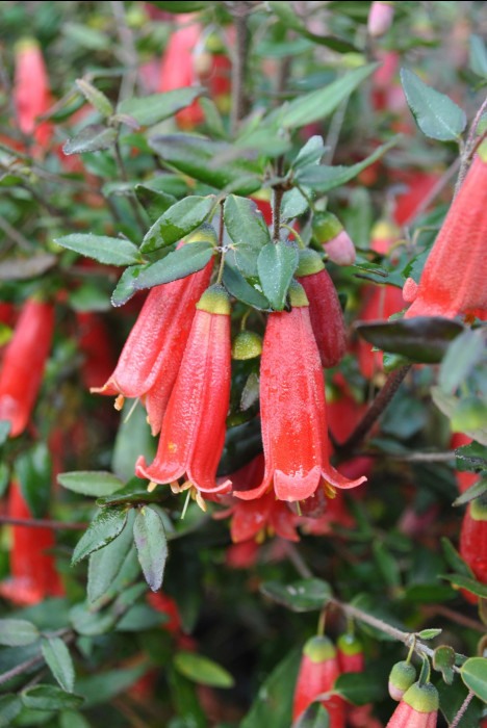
Q1. Measure the red flower tube at pixel (x=292, y=408) to the spot at pixel (x=245, y=448), straight line.
A1. 28 mm

Q2. The spot at pixel (x=215, y=273) from the green leaf at pixel (x=204, y=162), distance?
A2. 35 mm

Q3. How much distance separates the camera from the green leaf at pixel (x=204, y=162)?
A3. 173 mm

